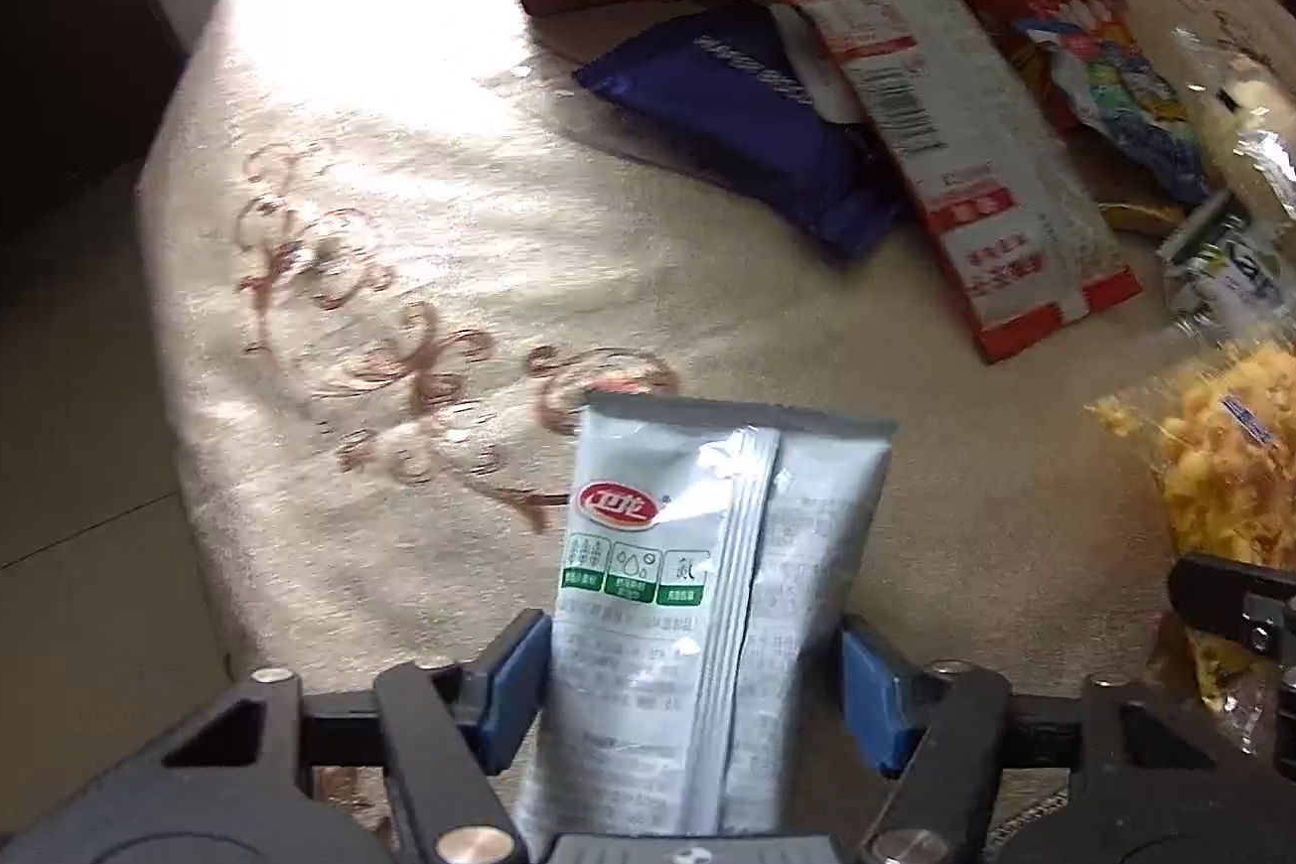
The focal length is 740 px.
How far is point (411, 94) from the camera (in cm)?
22.0
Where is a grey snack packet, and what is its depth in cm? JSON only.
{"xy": [716, 522], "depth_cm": 14.2}
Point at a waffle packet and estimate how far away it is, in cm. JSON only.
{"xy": [1262, 463], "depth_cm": 12.8}
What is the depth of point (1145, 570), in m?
0.17
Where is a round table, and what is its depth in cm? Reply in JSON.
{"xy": [408, 185], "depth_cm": 20.5}
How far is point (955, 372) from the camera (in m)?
0.19
